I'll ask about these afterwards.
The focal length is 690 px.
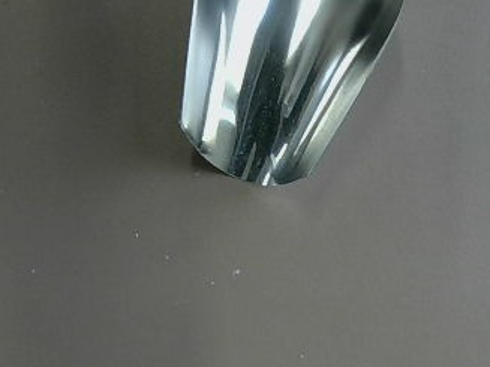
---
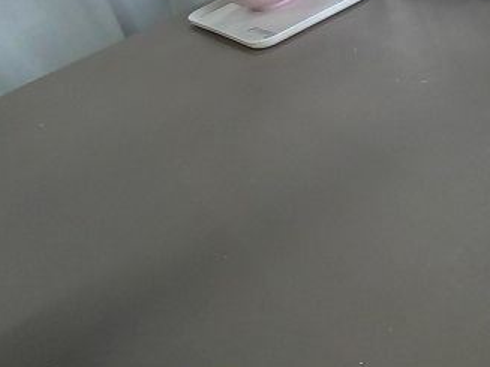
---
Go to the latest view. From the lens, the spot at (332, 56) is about 91 cm away.
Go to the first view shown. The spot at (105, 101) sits 37 cm from the camera.
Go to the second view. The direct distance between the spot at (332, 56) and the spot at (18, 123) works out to 51 cm.
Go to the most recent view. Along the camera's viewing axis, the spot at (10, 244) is 78 cm out.
